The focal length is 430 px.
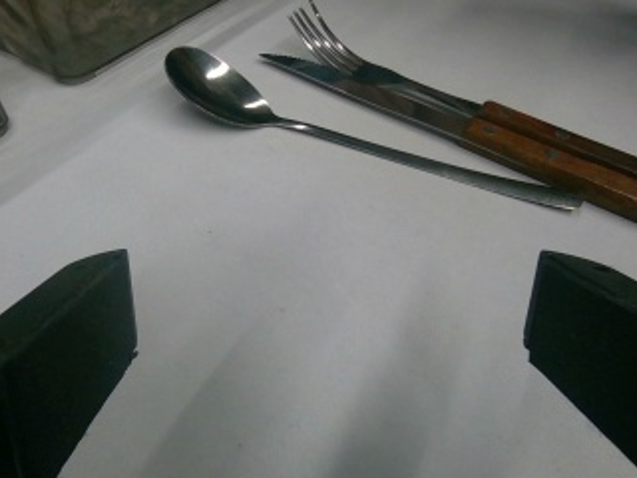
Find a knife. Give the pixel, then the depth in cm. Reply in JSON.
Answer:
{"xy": [426, 108], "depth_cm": 20.7}

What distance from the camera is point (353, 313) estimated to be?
0.142m

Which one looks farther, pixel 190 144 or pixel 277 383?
pixel 190 144

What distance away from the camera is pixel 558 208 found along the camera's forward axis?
0.607ft

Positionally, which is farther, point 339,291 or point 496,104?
point 496,104

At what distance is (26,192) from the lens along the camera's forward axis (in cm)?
15.3

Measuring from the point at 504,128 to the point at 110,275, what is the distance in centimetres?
18.2

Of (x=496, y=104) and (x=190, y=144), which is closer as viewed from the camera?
(x=190, y=144)

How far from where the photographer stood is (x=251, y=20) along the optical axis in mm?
250

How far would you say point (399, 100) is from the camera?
209mm

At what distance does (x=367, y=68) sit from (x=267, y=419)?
0.585ft

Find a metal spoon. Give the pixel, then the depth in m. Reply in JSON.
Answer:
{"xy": [227, 94], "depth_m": 0.184}

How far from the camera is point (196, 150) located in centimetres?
17.8

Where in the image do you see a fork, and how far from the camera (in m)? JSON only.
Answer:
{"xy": [337, 56], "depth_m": 0.227}

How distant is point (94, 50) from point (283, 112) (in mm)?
92

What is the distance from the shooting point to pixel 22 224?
0.475ft

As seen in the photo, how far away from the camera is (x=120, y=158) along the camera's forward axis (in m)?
0.170

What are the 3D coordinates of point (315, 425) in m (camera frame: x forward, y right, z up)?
(0.119, -0.001, -0.052)

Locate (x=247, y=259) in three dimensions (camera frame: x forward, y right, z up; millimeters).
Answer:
(149, -25, -7)

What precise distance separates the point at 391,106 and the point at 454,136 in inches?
1.28
